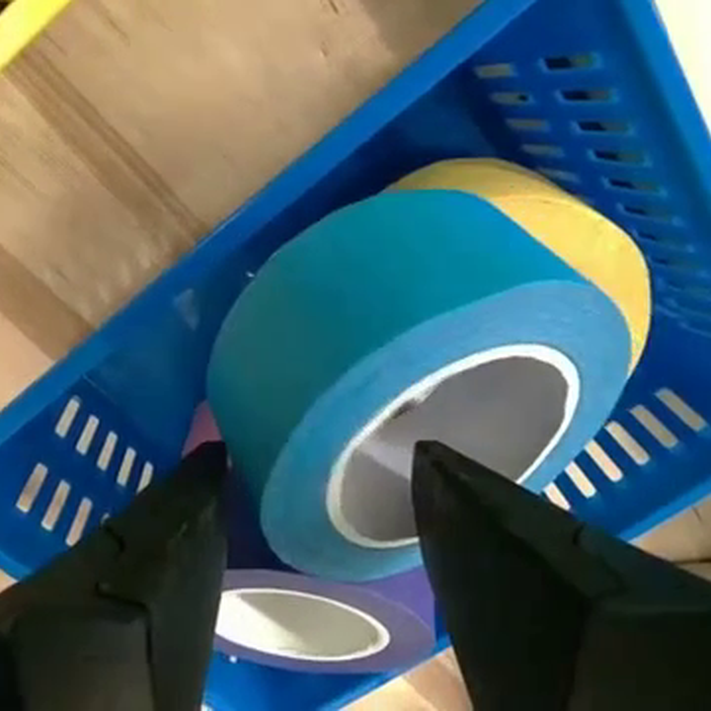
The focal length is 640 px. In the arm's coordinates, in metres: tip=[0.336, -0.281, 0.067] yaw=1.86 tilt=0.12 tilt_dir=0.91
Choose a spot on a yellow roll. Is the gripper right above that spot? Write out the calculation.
Yellow roll: pixel (573, 237)
Spot straight below the gripper: (330, 463)
Error right in the picture ≈ 0.047 m
Error up in the picture ≈ 0.033 m
Picture right, in the arm's axes = (cos(yaw), sin(yaw)) = (cos(1.86), sin(1.86)) = (-0.285, 0.958)
Picture up, in the arm's axes = (-sin(yaw), cos(yaw)) = (-0.958, -0.285)
Move = error right × picture right + error up × picture up = 0.047 × (-0.285, 0.958) + 0.033 × (-0.958, -0.285) = (-0.045, 0.036) m
Target = tip + move = (0.336, -0.281) + (-0.045, 0.036) = (0.291, -0.245) m
Length of the move = √((-0.045)² + 0.036²) = 0.058 m
Lined up (within 0.02 m)? 0.058 ≥ 0.02, so no
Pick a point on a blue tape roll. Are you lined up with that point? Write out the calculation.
Blue tape roll: pixel (415, 376)
Spot straight below the gripper: (330, 463)
Error right in the picture ≈ 0.010 m
Error up in the picture ≈ 0.022 m
Picture right, in the arm's axes = (cos(yaw), sin(yaw)) = (cos(1.86), sin(1.86)) = (-0.285, 0.958)
Picture up, in the arm's axes = (-sin(yaw), cos(yaw)) = (-0.958, -0.285)
Move = error right × picture right + error up × picture up = 0.010 × (-0.285, 0.958) + 0.022 × (-0.958, -0.285) = (-0.024, 0.003) m
Target = tip + move = (0.336, -0.281) + (-0.024, 0.003) = (0.312, -0.278) m
Length of the move = √((-0.024)² + 0.003²) = 0.024 m
Lined up (within 0.02 m)? 0.024 ≥ 0.02, so no
